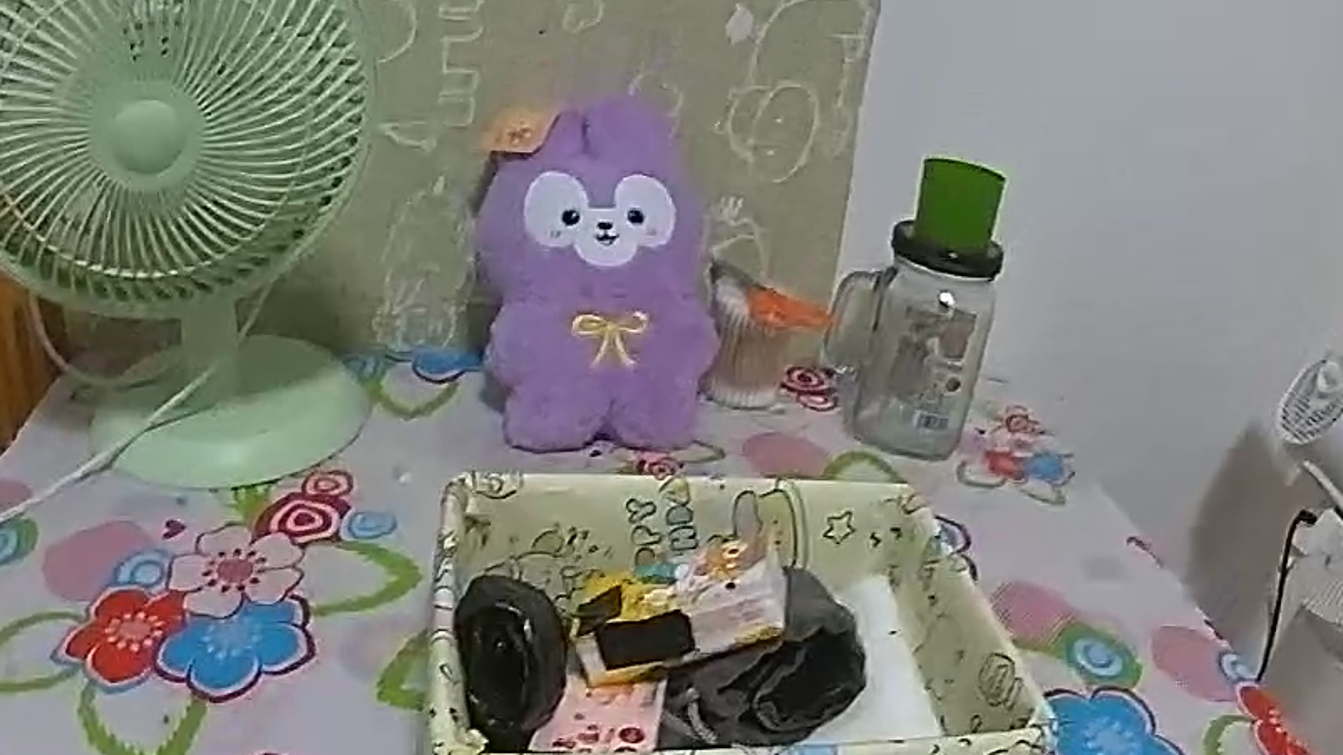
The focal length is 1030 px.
the purple plush @ 602,337 span across - 128 mm.
proximity winner the green fan @ 154,72 vs the purple plush @ 602,337 - The green fan.
the green fan @ 154,72 to the purple plush @ 602,337 dist - 292 mm.
